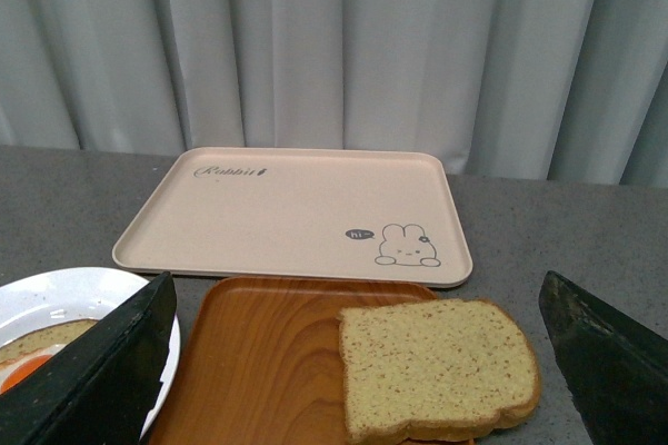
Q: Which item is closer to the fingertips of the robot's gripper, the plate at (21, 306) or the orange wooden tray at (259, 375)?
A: orange wooden tray
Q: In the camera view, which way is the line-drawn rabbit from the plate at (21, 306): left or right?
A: right
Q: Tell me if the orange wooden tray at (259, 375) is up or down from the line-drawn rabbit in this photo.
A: down
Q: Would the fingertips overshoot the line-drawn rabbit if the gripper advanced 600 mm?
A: Yes.
